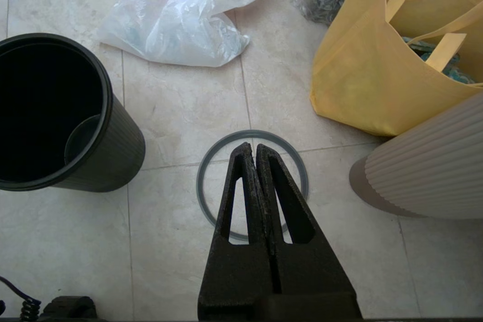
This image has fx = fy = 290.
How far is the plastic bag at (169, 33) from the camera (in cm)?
70.9
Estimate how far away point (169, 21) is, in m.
0.663
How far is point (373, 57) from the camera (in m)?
0.517
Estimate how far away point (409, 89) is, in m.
0.441
